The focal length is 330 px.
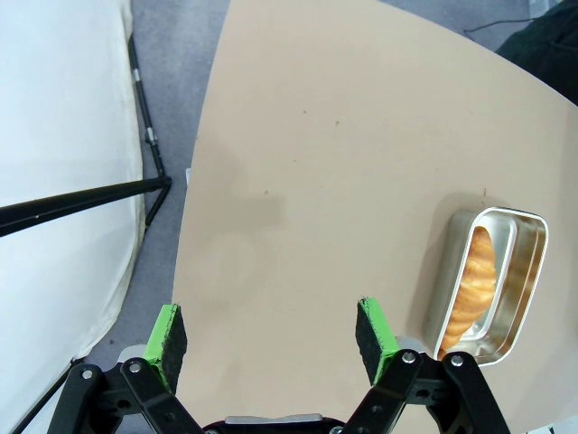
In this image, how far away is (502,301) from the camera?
1.153 ft

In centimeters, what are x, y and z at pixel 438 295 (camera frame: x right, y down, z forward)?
(16.7, 8.2, 33.4)

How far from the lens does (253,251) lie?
1.061 feet

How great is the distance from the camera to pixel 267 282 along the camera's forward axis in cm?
33.1

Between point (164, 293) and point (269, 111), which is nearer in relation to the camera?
point (269, 111)

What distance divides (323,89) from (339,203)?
113 mm

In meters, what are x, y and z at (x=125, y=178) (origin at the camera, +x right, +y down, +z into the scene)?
(-0.572, -0.151, 1.051)

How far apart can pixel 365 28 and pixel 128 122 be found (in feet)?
3.334

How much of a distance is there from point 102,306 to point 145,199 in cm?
48.0

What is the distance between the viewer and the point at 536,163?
1.074 feet

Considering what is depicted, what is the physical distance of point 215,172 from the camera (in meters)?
0.305

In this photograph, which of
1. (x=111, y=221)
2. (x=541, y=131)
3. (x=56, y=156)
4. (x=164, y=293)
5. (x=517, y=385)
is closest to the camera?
(x=541, y=131)

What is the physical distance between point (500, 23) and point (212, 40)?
1.299 meters

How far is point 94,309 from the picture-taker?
109.3 cm

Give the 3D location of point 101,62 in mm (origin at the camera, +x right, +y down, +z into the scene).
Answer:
(-620, -526, 873)

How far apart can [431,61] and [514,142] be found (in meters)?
0.143

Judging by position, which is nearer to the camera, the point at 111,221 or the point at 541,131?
the point at 541,131

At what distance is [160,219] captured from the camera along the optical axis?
1.166 meters

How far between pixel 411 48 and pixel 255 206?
9.12 inches

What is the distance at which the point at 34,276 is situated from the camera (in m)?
0.671

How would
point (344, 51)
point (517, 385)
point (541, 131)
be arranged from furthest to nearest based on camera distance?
point (517, 385) > point (541, 131) > point (344, 51)

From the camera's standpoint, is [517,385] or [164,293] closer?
[517,385]

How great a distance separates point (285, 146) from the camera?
0.305 m
